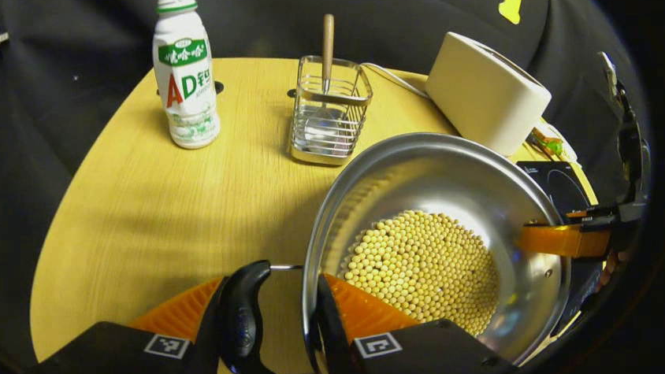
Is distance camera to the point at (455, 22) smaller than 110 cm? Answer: yes
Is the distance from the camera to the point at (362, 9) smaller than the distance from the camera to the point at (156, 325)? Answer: no
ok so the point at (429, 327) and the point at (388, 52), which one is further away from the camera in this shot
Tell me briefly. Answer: Farther: the point at (388, 52)
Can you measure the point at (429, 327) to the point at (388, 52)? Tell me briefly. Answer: roughly 71.6 cm
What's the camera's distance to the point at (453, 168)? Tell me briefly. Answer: That's 23.7 cm.
